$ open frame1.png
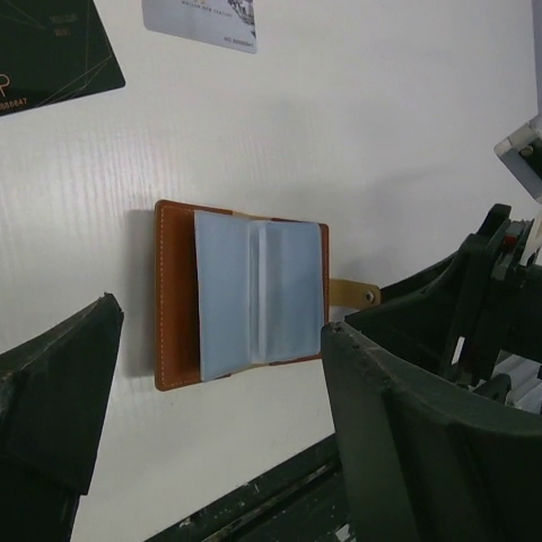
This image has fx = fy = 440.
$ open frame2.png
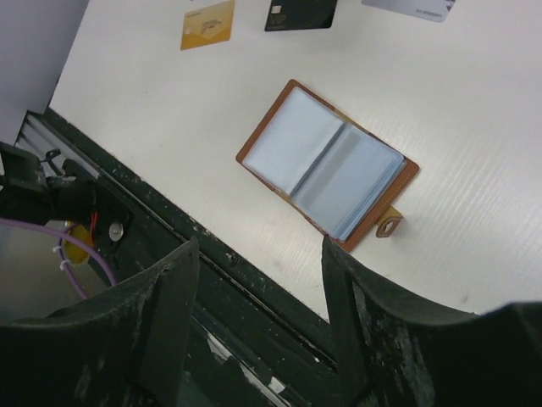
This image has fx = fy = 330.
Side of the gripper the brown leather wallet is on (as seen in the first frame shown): left
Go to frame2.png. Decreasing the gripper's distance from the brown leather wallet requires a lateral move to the right.
